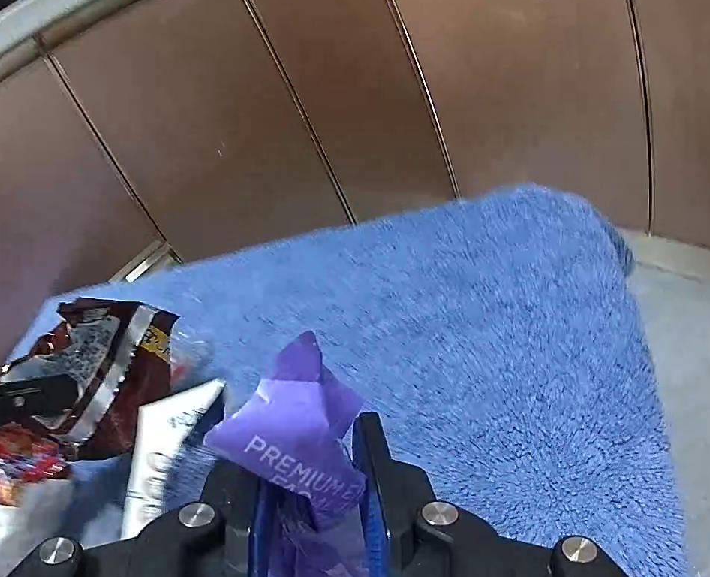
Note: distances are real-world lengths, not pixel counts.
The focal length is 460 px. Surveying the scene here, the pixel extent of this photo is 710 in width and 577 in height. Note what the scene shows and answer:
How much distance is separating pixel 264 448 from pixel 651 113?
767 mm

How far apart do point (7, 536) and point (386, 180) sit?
2.620 feet

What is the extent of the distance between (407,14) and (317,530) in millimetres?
883

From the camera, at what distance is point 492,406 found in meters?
0.189

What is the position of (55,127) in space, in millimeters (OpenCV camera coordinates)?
(-351, -198, 442)

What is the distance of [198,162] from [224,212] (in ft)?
0.278

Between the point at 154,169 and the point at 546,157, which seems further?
the point at 546,157

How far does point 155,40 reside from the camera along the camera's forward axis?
0.499m

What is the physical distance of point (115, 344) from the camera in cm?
23.0

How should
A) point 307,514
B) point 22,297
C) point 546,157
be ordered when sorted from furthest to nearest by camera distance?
point 546,157, point 22,297, point 307,514

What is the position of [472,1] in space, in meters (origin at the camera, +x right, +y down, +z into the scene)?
(0.208, -0.486, 0.659)

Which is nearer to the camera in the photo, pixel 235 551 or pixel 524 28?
pixel 235 551

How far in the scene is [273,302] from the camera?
1.004ft

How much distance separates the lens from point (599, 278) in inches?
8.60

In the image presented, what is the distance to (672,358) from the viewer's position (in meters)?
0.626

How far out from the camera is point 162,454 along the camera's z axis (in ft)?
0.595

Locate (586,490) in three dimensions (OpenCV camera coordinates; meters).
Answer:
(0.088, 0.074, 0.145)

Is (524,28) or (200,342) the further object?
(524,28)

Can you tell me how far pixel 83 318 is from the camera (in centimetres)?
23.0

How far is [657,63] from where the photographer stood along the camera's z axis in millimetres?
518

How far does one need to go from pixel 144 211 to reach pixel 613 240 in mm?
535

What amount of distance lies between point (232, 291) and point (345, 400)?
0.820 feet

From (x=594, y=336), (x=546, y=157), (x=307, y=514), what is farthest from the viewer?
(x=546, y=157)
